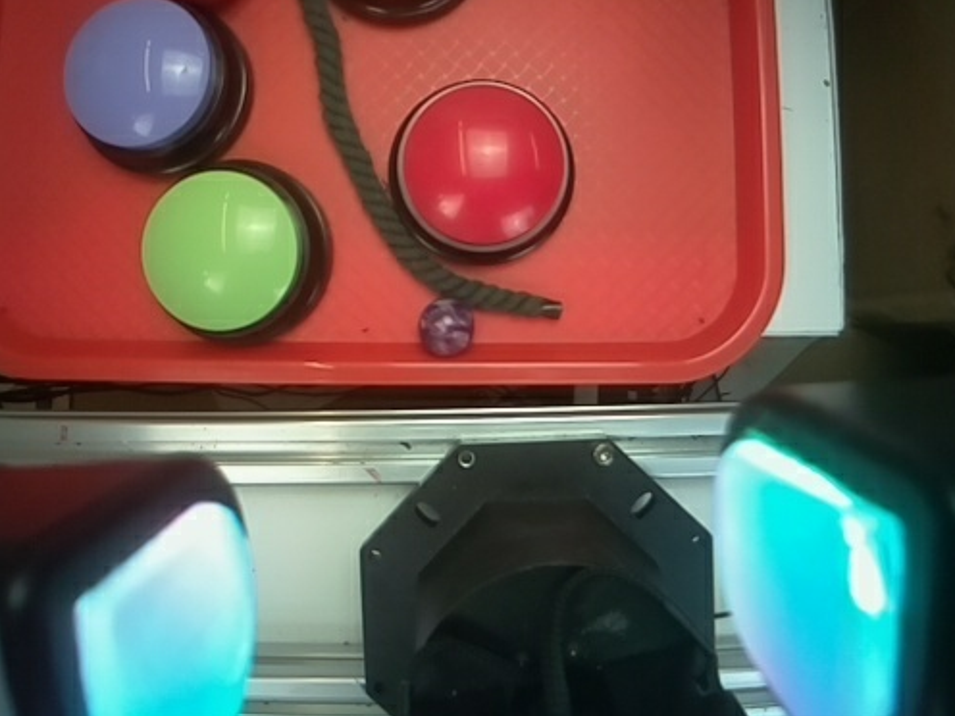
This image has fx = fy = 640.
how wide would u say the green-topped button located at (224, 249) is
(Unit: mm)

Looks like 79 mm.

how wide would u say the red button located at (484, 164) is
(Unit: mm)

Looks like 79 mm.

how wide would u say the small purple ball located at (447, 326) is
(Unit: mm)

Looks like 23 mm.

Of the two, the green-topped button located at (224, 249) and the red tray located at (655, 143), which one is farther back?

The red tray, by depth.

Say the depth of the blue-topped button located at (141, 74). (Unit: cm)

That's 26.9 cm.

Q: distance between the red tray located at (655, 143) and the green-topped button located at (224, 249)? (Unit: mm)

It comes to 203 mm.

